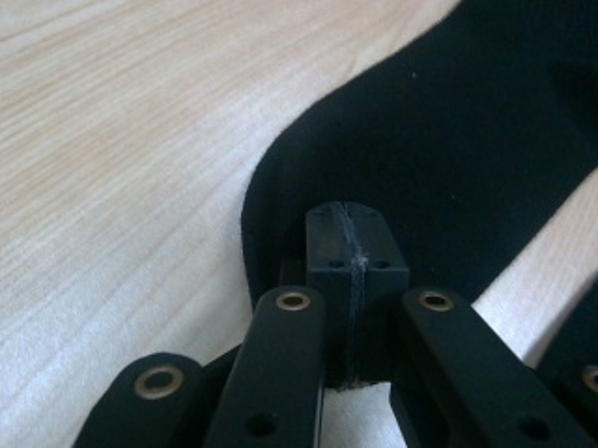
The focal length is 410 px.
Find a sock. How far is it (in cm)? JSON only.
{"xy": [458, 139], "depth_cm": 13.7}
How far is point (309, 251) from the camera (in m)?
0.083
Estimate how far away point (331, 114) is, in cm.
12.4
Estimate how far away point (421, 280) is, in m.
0.097
